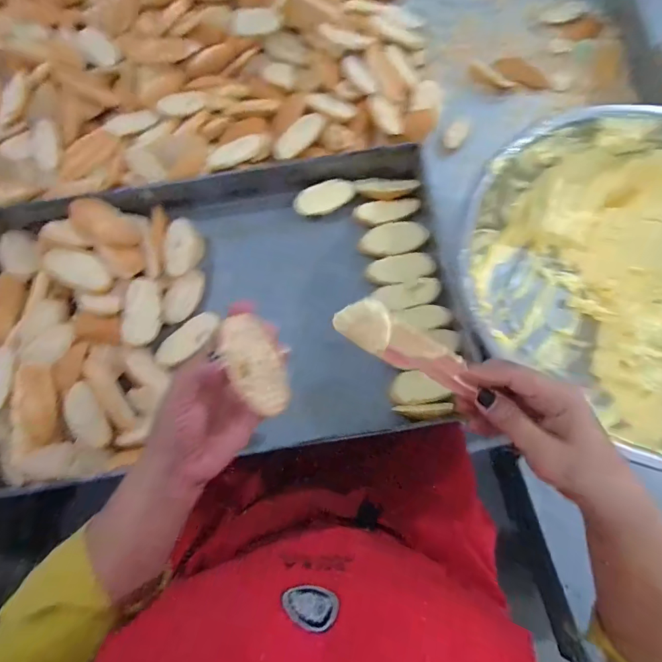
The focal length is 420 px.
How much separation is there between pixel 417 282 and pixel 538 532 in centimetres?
50.8

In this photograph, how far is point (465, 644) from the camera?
0.854 feet

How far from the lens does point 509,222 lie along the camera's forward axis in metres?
0.570

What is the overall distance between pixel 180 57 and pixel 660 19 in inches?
30.65

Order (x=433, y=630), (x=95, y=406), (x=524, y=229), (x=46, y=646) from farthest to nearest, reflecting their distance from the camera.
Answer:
(x=524, y=229) → (x=95, y=406) → (x=46, y=646) → (x=433, y=630)

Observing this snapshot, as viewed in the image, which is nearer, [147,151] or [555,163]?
[555,163]

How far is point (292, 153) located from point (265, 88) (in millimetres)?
152

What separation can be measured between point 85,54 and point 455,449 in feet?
2.589

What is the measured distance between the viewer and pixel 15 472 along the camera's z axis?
46.1 centimetres

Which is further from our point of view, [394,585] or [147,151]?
[147,151]

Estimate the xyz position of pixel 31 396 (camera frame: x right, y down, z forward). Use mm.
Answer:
(-355, 77, 490)

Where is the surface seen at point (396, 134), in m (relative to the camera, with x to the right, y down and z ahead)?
(0.096, -0.294, 0.622)

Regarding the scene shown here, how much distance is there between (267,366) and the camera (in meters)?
0.314

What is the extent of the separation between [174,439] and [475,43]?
0.782 meters

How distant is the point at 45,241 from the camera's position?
529 mm

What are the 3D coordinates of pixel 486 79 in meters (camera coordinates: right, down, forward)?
(0.251, -0.408, 0.676)

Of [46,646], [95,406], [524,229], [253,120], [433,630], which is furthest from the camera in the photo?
[253,120]

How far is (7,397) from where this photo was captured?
48.4 centimetres

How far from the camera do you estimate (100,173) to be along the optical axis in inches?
22.86

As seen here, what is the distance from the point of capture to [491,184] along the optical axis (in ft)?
1.523

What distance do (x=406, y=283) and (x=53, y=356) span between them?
44.5cm

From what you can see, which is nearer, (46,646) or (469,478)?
(46,646)

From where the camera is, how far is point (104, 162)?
58.4 centimetres
